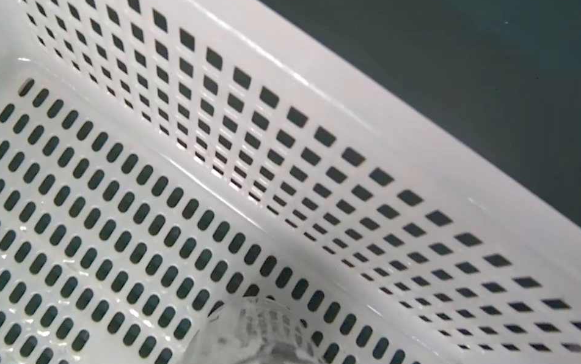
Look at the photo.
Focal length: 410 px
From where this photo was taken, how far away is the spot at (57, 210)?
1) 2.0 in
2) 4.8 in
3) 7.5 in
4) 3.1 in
3
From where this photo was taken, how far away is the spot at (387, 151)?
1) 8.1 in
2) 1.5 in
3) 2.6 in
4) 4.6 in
4
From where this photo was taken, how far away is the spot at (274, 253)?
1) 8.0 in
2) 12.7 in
1
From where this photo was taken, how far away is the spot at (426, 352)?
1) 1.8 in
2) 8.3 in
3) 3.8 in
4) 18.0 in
2
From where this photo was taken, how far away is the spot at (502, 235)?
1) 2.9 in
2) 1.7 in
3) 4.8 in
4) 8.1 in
3
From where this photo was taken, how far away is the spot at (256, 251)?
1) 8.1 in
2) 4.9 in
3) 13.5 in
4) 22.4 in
1
